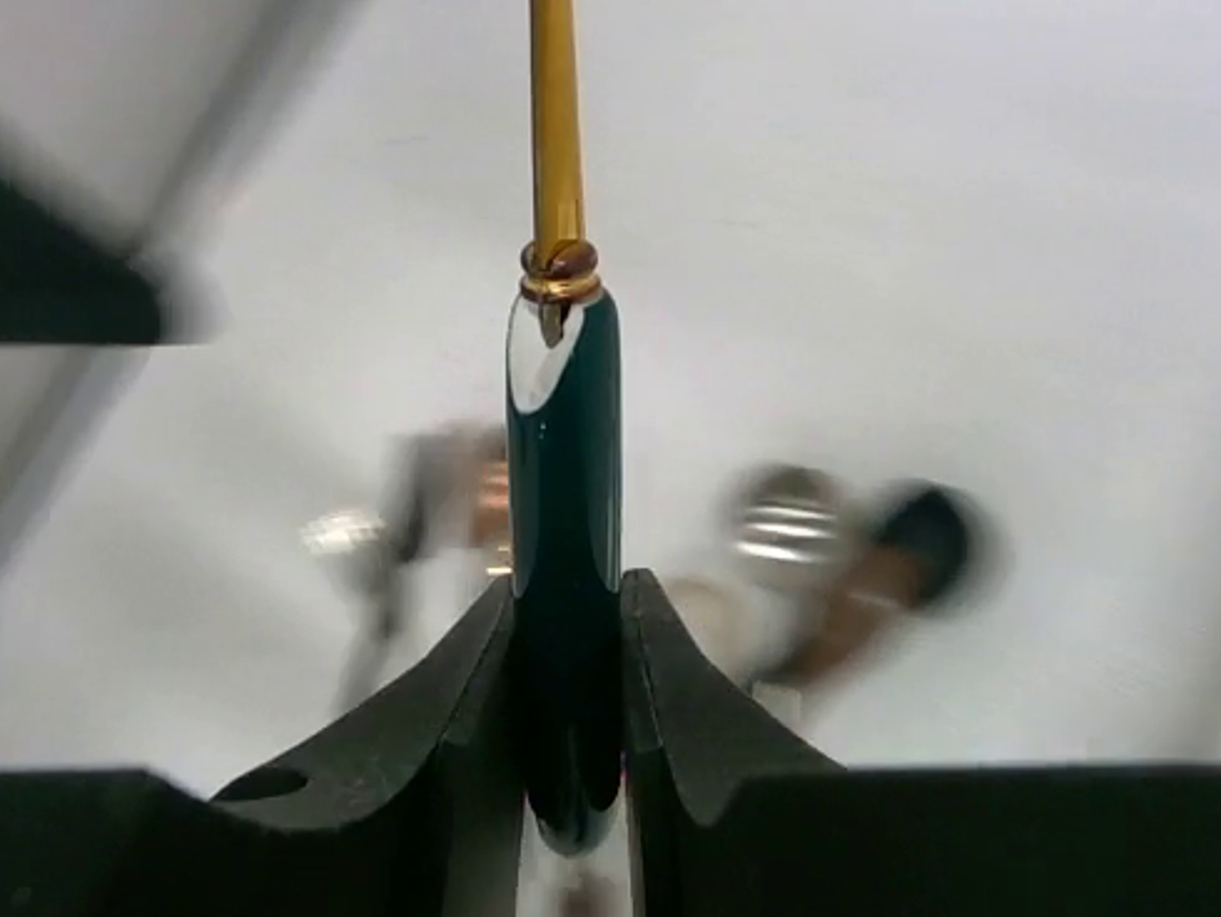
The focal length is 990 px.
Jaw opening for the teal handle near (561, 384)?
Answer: Roughly 1.3 centimeters
